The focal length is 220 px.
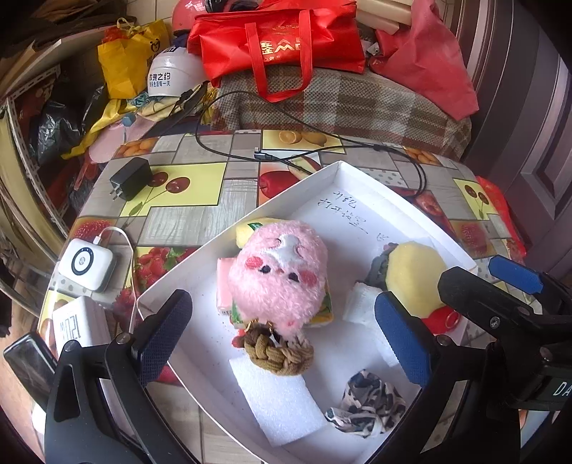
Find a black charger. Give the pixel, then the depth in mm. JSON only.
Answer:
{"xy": [131, 178], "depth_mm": 267}

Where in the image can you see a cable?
(332, 147)

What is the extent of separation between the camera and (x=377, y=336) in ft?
0.613

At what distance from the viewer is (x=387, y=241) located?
25.8cm

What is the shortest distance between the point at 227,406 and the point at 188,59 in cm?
70.6

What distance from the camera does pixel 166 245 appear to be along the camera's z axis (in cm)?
23.9

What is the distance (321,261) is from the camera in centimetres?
13.6

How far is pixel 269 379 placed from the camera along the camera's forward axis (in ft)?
0.474

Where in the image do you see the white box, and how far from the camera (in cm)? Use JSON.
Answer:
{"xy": [322, 178], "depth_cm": 28.0}

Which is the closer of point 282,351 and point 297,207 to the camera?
point 282,351

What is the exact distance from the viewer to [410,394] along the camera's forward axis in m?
0.147

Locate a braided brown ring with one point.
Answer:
[279, 352]

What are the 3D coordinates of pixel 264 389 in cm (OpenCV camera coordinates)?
(-1.4, 12.2, 13.9)

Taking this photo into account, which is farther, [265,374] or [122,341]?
[265,374]

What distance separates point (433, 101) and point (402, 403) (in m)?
0.619

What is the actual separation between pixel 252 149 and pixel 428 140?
1.560ft

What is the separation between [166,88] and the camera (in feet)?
1.470

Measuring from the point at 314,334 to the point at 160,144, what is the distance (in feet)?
1.374

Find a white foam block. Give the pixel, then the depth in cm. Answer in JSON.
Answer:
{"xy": [279, 403], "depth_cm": 13.3}

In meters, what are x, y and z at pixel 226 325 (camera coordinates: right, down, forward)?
(-0.053, 0.086, 0.188)

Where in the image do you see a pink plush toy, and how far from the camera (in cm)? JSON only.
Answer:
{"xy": [281, 273], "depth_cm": 12.1}

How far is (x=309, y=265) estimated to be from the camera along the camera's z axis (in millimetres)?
129

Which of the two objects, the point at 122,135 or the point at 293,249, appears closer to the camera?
the point at 293,249
